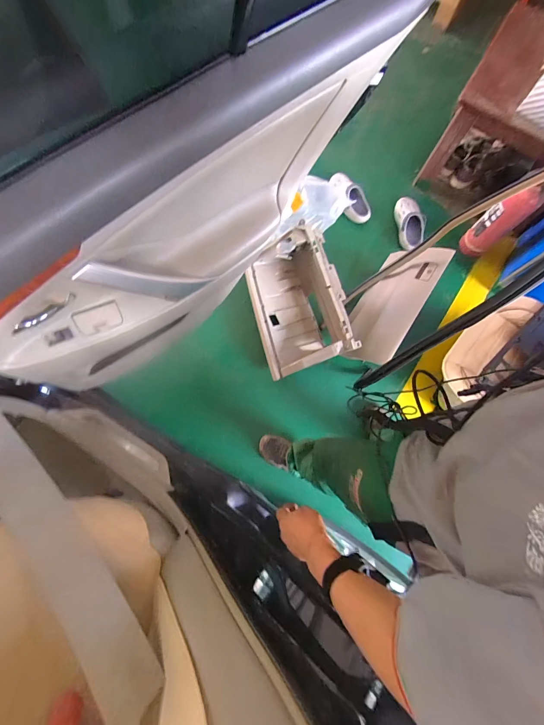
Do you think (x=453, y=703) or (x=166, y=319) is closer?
(x=453, y=703)

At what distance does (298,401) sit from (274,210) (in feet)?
2.766

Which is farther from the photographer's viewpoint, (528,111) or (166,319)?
(528,111)

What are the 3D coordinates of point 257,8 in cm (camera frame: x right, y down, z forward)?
(-2.4, -60.5, 55.3)

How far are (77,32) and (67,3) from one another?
3.13 inches

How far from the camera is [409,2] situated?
48.2 centimetres

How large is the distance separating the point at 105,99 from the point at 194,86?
0.757m

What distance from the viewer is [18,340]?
1.937 ft

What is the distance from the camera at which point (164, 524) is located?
0.829m

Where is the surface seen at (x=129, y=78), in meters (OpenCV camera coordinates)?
(-0.381, -0.757, 0.863)

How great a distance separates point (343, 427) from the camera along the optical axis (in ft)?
4.424

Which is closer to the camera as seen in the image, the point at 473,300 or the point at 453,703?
the point at 453,703

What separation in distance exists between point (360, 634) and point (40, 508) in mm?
719

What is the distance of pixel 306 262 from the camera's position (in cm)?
146.0

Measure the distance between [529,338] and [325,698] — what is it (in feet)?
3.959

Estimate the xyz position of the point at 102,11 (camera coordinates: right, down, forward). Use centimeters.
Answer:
(-36.4, -75.6, 69.7)

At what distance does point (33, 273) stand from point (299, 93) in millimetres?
502

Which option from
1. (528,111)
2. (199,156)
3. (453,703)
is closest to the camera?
(453,703)

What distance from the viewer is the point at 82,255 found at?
0.511m

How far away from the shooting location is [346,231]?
5.170 ft

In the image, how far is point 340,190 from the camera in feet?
4.900

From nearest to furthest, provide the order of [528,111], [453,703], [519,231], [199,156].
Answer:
[453,703] → [199,156] → [528,111] → [519,231]

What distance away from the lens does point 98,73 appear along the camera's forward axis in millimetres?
862
